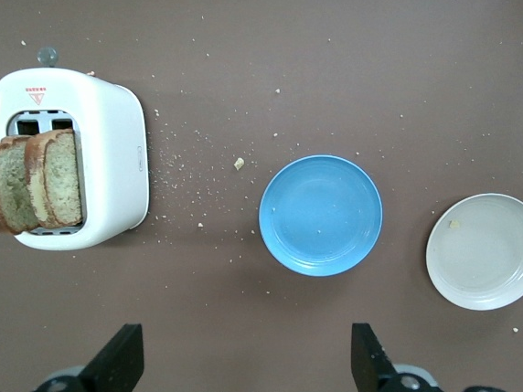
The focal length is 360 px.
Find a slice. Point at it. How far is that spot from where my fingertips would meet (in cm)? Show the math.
Where the fingertips would meet: pixel (248, 331), depth ≈ 16.4 cm
Slice: pixel (5, 198), depth ≈ 36.8 cm
Forward = object depth − fingertip depth = 36.8 − 16.4 = 20.4 cm
Right of the fingertips ≈ -26.9 cm
Down from the fingertips ≈ -6.1 cm
Distance = √(forward² + right² + down²) = √(20.4² + (-26.9)² + (-6.1)²) = 34.3 cm
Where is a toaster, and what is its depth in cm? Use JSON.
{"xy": [41, 100], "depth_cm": 41.1}
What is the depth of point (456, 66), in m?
0.554
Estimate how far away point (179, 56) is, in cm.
55.5
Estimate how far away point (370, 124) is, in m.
0.567
